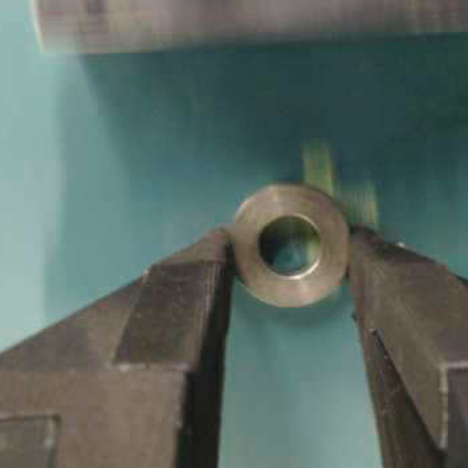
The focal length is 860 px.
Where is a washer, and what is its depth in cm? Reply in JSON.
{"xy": [293, 287], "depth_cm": 15.6}
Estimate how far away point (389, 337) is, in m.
0.124
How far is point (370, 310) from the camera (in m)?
0.136
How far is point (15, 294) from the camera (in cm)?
16.9
